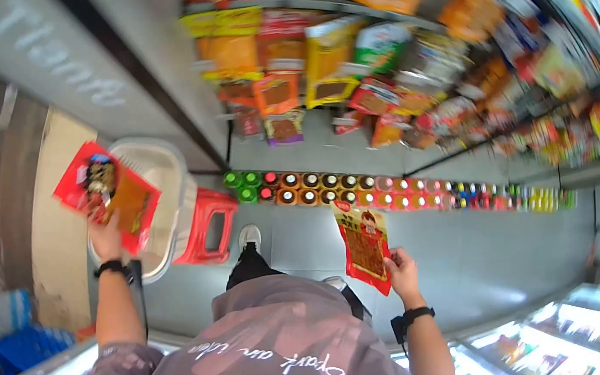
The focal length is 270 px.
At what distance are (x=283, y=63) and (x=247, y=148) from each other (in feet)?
2.739

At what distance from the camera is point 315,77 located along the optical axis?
769 mm

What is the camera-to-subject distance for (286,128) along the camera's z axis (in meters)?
1.238

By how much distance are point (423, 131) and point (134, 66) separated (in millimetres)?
1328

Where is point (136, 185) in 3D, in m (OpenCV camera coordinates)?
(-0.415, -0.007, 0.587)

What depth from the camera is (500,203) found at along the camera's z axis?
141.3cm

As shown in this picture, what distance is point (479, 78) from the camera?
2.292 feet

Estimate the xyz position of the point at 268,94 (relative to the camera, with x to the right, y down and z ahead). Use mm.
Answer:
(-111, -353, 963)

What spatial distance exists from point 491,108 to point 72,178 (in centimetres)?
138.9

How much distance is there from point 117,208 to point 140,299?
218mm

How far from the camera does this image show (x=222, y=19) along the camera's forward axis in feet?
1.922

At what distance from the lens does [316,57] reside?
0.663 meters

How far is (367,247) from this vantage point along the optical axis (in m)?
0.648

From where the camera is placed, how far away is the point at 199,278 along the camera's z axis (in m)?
1.465

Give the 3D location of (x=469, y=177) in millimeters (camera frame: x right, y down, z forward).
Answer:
(1015, -65, 1343)

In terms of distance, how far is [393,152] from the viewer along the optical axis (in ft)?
4.307
